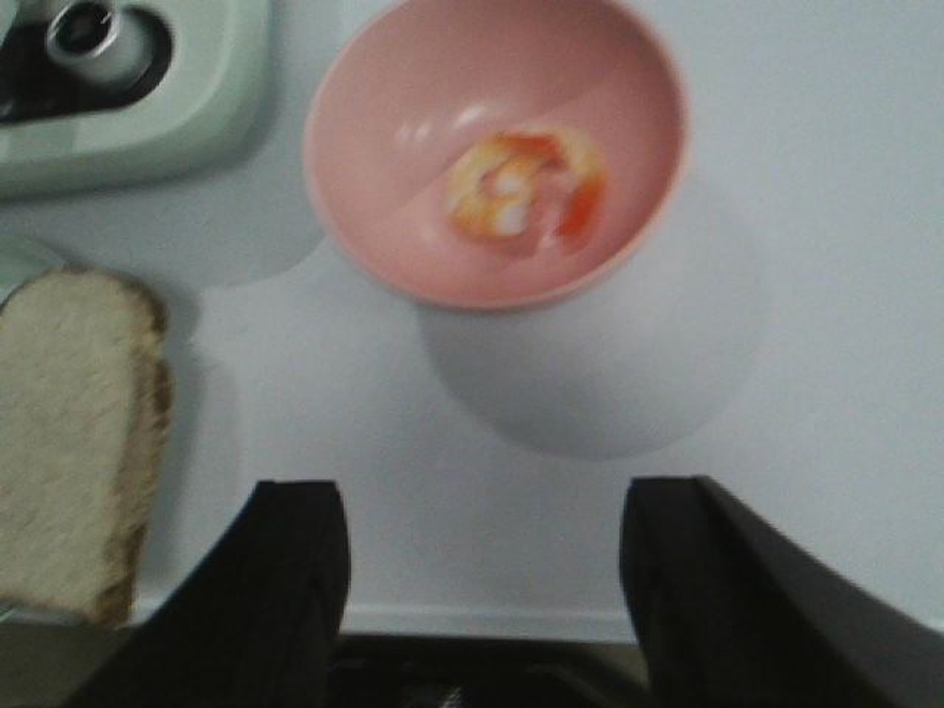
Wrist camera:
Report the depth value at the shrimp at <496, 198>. About 29.0 centimeters.
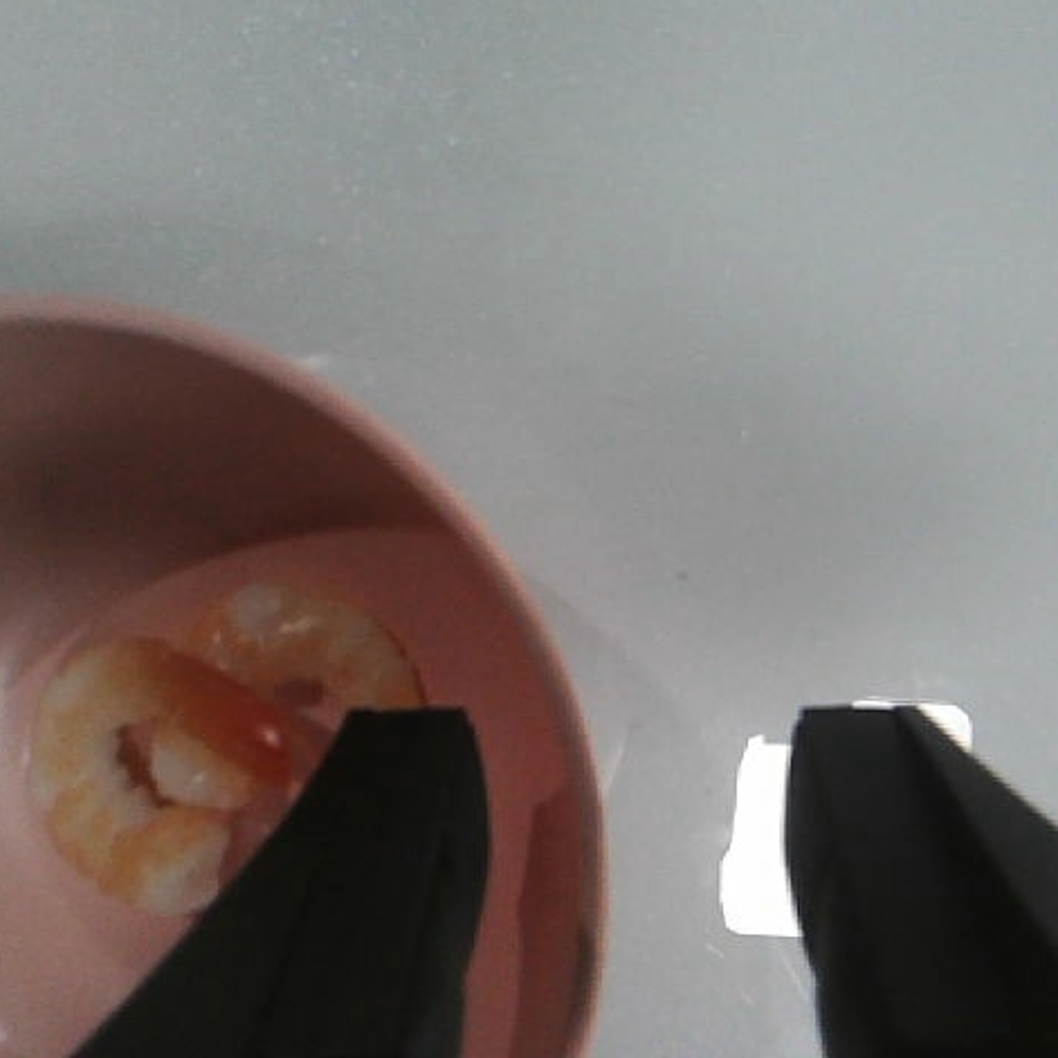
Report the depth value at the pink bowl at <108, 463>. About 16.4 centimeters.
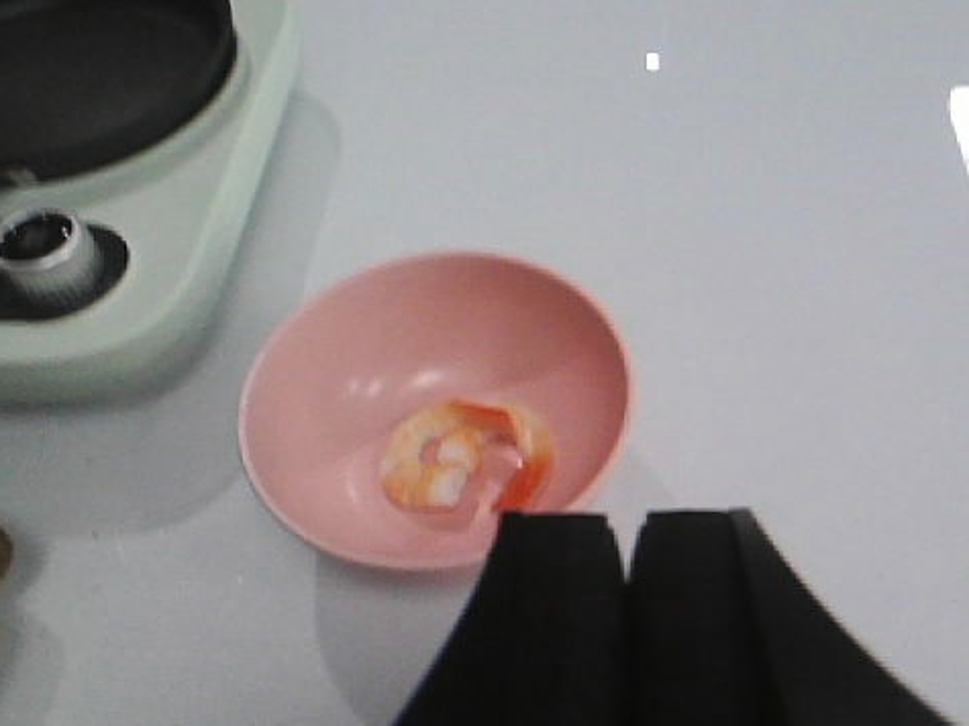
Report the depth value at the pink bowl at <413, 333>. About 39.6 centimeters.
